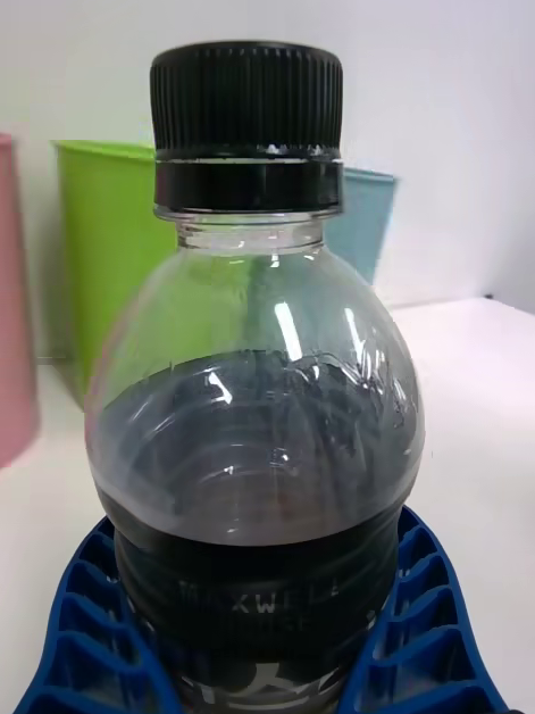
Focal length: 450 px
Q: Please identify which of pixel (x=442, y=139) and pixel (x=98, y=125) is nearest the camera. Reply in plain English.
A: That would be pixel (x=98, y=125).
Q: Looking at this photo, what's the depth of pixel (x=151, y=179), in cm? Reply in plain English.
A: It's about 29 centimeters away.
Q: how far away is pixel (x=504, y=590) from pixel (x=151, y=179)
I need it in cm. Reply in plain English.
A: Looks like 35 centimeters.
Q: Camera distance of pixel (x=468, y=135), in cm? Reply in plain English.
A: Close to 66 centimeters.
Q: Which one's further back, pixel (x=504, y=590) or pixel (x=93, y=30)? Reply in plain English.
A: The more distant is pixel (x=93, y=30).
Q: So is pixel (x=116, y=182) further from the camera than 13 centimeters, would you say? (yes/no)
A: Yes
